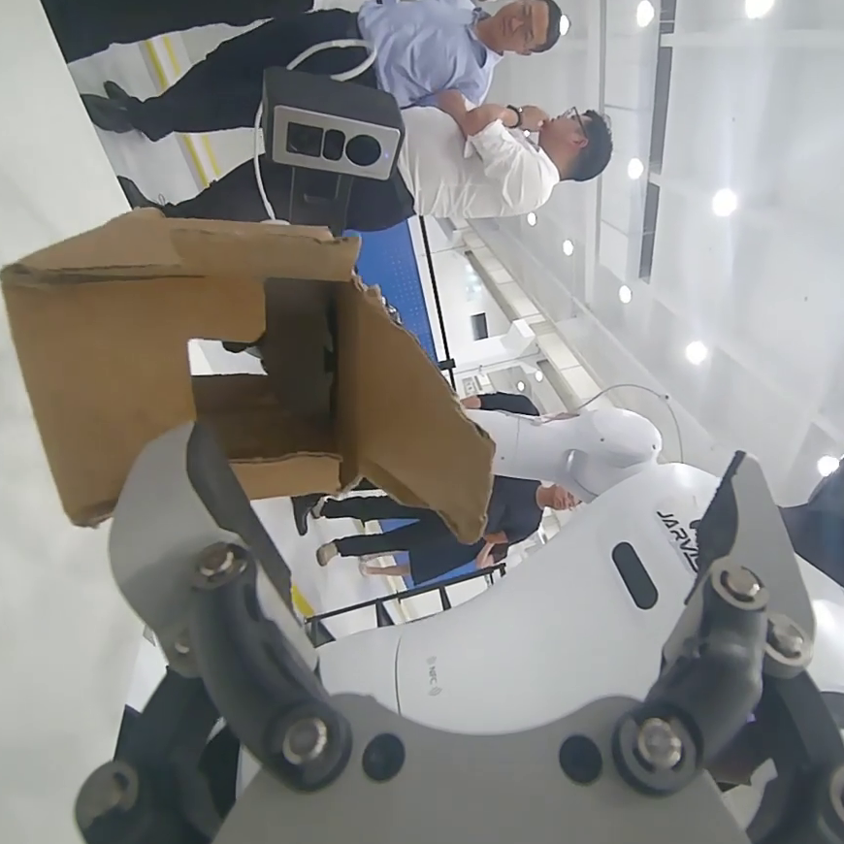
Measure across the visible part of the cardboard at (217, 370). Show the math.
Actual size ≈ 10.8 cm
Endpoints: (21, 363), (444, 380)
Size in pixels = √((444 - 21)² + (380 - 363)²) = 423 px
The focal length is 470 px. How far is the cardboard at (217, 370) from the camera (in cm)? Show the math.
Depth = focal length · actual size / size in pixels = 470 · 10.8 / 423 = 12.0 cm
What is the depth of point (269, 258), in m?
0.12
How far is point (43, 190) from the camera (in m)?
0.39
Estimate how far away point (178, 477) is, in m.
0.09
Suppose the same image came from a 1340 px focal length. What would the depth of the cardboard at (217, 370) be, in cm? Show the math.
Depth = focal length · actual size / size in pixels = 1340 · 10.8 / 423 = 34.2 cm
